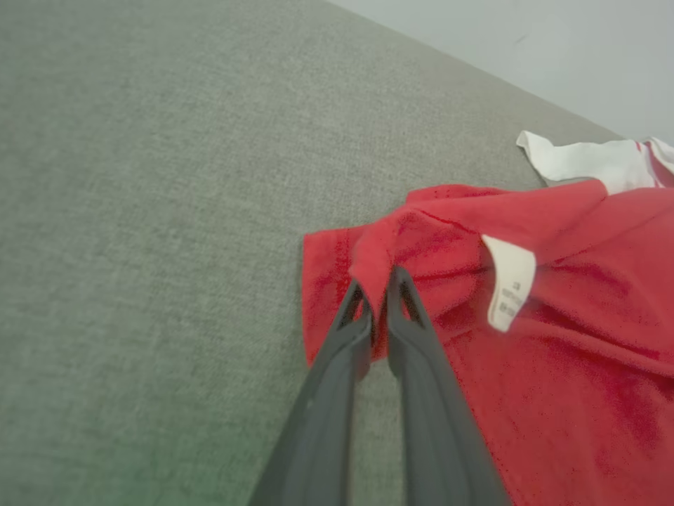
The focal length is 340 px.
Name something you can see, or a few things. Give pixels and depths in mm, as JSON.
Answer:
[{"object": "white label", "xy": [510, 292], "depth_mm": 111}]

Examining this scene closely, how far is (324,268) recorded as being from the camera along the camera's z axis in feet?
0.424

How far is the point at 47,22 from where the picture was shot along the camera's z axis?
167 millimetres

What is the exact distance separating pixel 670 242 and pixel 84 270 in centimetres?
25.7

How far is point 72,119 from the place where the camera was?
140 millimetres

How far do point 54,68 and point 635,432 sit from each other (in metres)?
0.289

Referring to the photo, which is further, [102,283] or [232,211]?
[232,211]

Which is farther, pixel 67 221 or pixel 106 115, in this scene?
pixel 106 115

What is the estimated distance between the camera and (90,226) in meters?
0.120

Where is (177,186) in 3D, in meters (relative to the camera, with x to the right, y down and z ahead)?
(-0.060, -0.025, 0.135)

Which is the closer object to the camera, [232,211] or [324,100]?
[232,211]

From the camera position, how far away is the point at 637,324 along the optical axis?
0.448ft

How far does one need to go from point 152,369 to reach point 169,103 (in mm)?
114

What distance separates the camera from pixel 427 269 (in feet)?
0.391

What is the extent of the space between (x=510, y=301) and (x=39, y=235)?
157mm

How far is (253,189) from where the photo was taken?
0.143 meters

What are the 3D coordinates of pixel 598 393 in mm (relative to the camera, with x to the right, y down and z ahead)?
(112, 60, 129)

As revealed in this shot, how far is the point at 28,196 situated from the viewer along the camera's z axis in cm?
12.0
